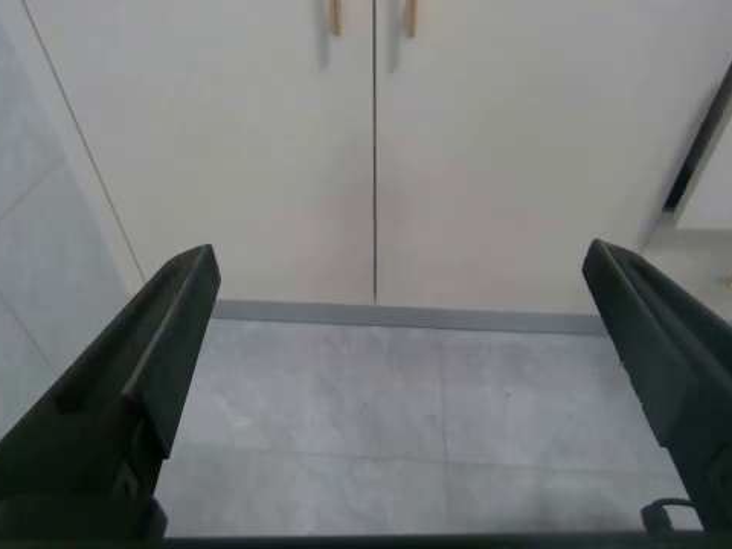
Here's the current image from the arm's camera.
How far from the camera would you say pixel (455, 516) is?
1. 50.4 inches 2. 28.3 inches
2. 28.3 inches

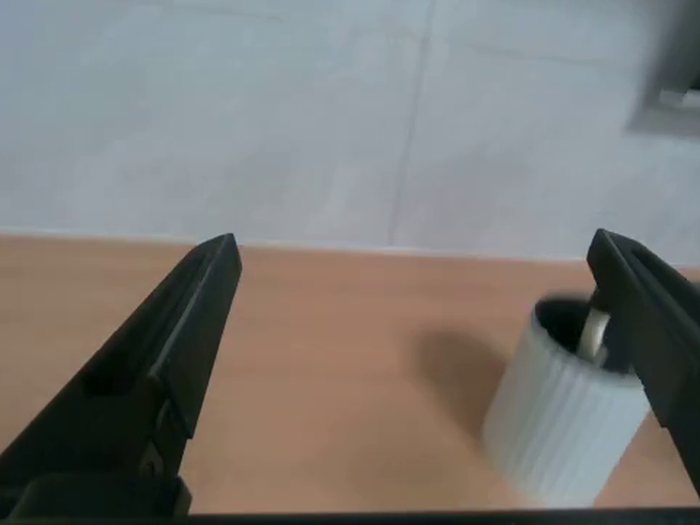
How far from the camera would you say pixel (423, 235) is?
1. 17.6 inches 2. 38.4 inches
2. 38.4 inches

